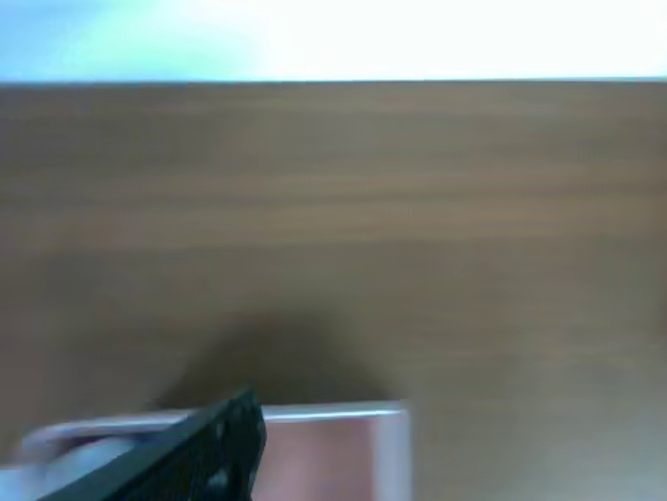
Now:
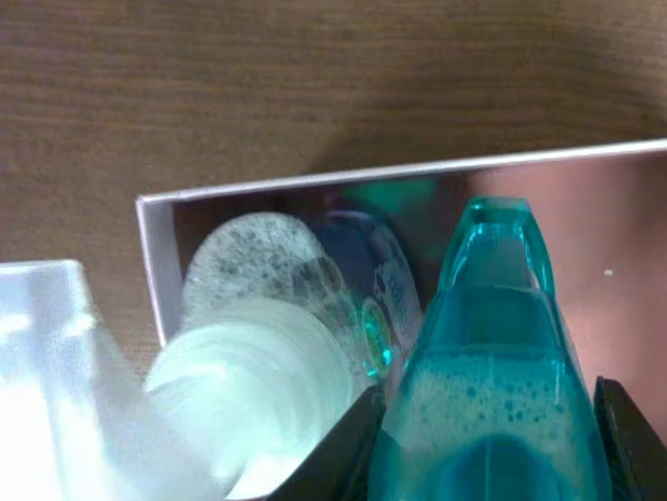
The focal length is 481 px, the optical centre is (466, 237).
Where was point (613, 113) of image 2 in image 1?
[345, 359]
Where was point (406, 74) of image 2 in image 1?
[222, 340]
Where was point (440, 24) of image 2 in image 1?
[245, 311]
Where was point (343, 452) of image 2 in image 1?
on the gripper
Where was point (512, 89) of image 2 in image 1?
[286, 347]
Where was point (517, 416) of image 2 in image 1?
out of view
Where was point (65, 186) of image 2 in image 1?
out of view
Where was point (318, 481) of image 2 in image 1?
out of view
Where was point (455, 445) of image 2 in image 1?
out of view
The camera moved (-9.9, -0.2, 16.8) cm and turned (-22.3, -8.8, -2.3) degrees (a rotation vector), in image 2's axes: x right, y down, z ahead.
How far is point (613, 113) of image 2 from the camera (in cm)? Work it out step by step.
Match in image 1: (345, 359)
Lens distortion: small
With the camera's turn undone = (345, 359) rotated by (22.3, 8.8, 2.3) degrees = (423, 165)
Parallax in x = 423 - 613 = -190 px
Pixels from centre = 423 - 466 = -43 px
Depth = (focal length * move right - pixels from centre * move ahead) / parallax = (481 * (-9.9) - (-43) * 16.8) / (-190) = (-4761.9 - (-722.4)) / (-190) = -4039.5 / (-190) = 21.3 cm
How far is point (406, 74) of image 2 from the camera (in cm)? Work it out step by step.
Match in image 1: (222, 340)
Lens distortion: small
With the camera's turn undone = (222, 340) rotated by (22.3, 8.8, 2.3) degrees = (310, 142)
Parallax in x = 310 - 406 = -96 px
Pixels from centre = 310 - 466 = -156 px
Depth = (focal length * move right - pixels from centre * move ahead) / parallax = (481 * (-9.9) - (-156) * 16.8) / (-96) = (-4761.9 - (-2620.8)) / (-96) = -2141.1 / (-96) = 22.3 cm
